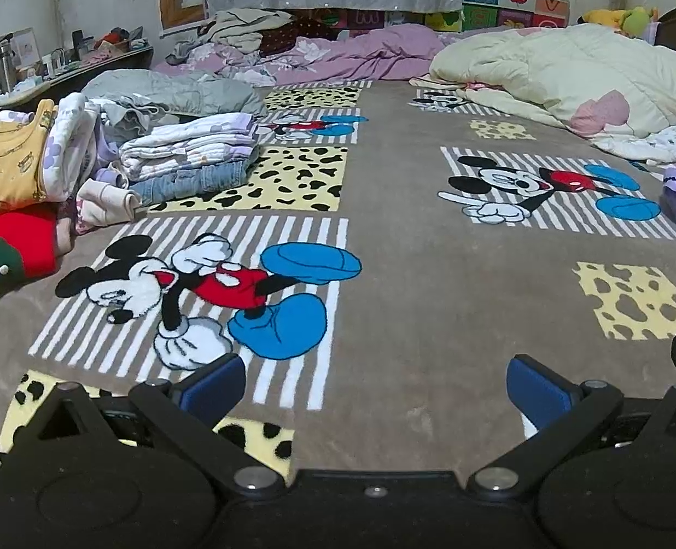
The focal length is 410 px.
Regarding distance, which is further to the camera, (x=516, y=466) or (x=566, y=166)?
(x=566, y=166)

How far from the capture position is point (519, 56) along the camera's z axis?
951mm

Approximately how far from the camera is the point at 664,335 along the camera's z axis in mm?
321

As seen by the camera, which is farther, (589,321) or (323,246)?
(323,246)

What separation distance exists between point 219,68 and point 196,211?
107.7 cm

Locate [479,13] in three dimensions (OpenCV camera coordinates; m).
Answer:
(0.620, -1.190, 1.495)

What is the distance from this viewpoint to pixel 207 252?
492 millimetres

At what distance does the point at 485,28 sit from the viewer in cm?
151.3

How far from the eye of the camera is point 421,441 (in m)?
0.28

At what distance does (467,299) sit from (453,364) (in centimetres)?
9.0

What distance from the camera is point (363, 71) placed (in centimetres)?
133.0

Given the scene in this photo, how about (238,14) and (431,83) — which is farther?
(238,14)

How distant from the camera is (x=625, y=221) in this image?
19.98 inches

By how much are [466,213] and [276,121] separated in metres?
0.61

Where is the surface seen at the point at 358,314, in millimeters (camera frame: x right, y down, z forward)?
(20, 38, 393)

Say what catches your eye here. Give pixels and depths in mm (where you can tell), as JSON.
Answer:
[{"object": "yellow garment", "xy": [9, 163]}, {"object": "brown Mickey Mouse blanket", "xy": [408, 267], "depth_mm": 448}, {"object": "cluttered shelf", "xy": [36, 70]}, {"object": "cream quilt", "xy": [572, 70], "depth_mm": 831}]

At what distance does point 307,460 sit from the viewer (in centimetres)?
27.5

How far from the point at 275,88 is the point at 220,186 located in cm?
84.4
